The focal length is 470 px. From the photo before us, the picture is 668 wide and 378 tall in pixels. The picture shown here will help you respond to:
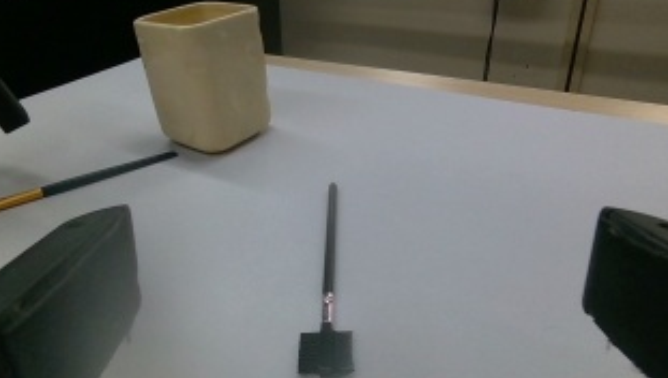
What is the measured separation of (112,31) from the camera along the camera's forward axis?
1046 millimetres

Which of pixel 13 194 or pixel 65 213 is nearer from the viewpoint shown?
pixel 65 213

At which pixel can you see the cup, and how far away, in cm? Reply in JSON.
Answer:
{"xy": [205, 71], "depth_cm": 35.7}

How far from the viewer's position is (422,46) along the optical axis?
1.54 meters

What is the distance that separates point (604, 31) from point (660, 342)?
1.49m

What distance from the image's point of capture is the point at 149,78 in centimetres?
39.0

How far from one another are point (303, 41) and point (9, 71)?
1052 mm

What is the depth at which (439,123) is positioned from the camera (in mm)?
424

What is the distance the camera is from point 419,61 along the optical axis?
1.57m

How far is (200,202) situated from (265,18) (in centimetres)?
130.5

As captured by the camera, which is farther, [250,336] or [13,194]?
[13,194]

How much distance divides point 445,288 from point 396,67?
146.2 cm

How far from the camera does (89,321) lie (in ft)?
0.23

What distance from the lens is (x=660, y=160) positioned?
1.134 feet

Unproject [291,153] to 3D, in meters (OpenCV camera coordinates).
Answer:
(-0.037, -0.030, 0.394)

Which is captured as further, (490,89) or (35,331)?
(490,89)

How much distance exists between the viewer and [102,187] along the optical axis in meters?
0.36

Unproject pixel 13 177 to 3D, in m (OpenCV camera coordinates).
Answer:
(-0.274, -0.010, 0.387)
